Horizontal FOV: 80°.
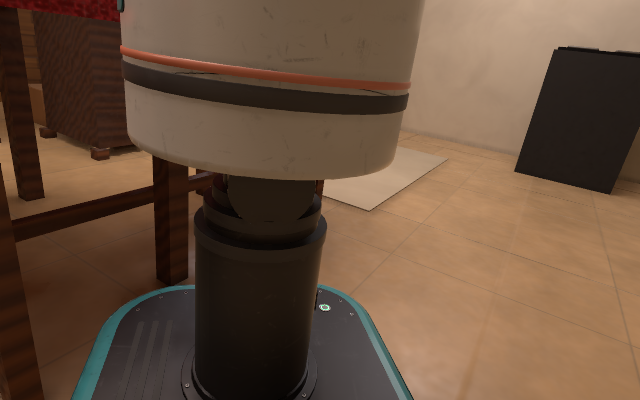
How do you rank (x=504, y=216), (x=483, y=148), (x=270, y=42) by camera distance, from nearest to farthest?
1. (x=270, y=42)
2. (x=504, y=216)
3. (x=483, y=148)

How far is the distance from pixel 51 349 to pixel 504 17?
11.972 feet

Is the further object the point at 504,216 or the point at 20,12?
the point at 20,12

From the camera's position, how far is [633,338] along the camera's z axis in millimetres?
1092

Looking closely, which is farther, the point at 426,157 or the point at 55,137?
the point at 426,157

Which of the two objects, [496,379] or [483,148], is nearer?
[496,379]

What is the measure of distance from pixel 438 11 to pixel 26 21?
329.1cm

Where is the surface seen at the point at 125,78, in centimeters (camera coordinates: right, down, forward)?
(-16.9, -10.5, 33.0)

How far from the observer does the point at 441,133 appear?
366.1 centimetres

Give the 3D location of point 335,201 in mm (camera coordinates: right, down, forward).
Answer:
(73, 7, 1793)

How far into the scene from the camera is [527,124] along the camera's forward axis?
10.720 ft

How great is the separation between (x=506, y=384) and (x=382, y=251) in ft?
1.98

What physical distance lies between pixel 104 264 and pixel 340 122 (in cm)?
104.6

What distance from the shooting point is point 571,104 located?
2.53 metres

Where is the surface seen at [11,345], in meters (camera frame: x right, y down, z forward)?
(-0.488, 0.230, 0.602)

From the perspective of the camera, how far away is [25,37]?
280.8cm

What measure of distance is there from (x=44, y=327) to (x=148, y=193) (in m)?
0.40

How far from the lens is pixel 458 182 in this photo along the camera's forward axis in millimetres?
2360

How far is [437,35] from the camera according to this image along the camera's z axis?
11.359ft

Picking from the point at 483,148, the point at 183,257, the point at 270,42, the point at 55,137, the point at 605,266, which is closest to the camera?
the point at 270,42

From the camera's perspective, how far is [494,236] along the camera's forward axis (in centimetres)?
164.8

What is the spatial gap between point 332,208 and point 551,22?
103.40 inches

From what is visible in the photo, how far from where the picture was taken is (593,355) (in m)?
1.00
